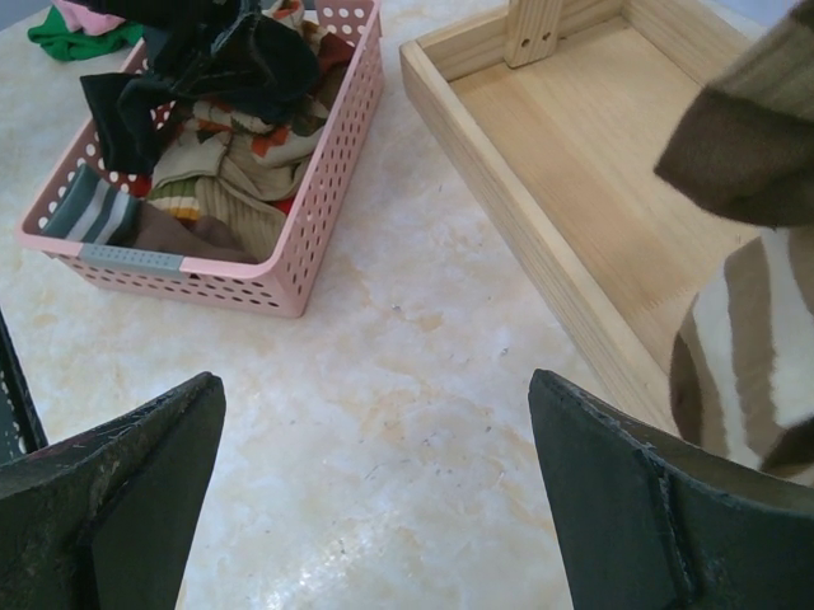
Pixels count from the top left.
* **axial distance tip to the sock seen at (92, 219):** 246 mm.
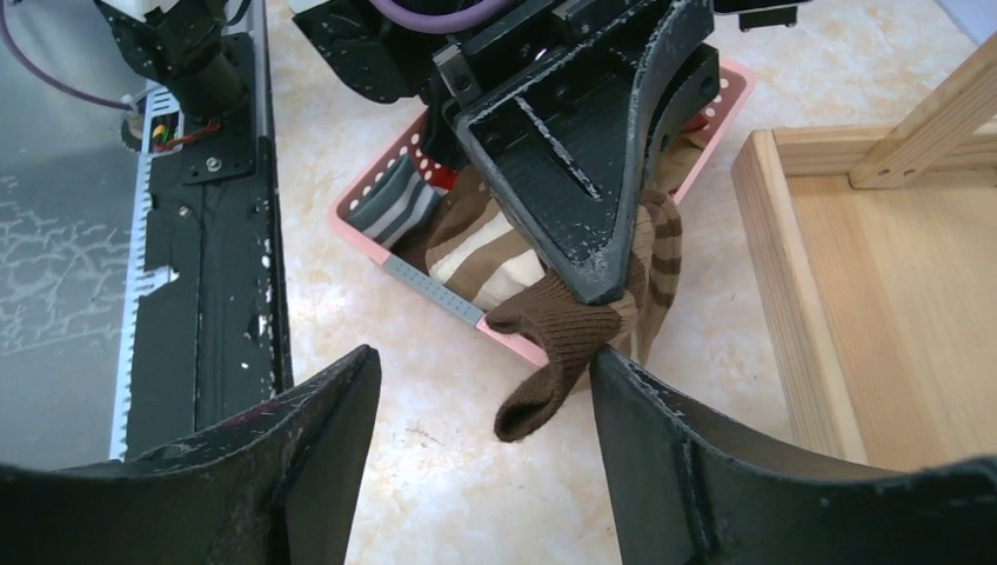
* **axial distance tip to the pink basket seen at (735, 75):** 305 mm.
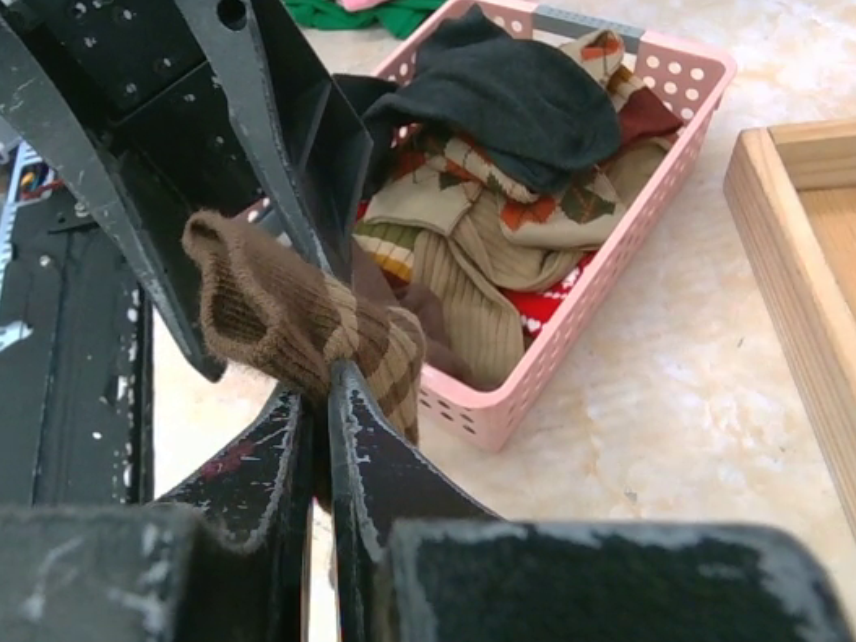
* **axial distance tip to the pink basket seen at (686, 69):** 315 mm.
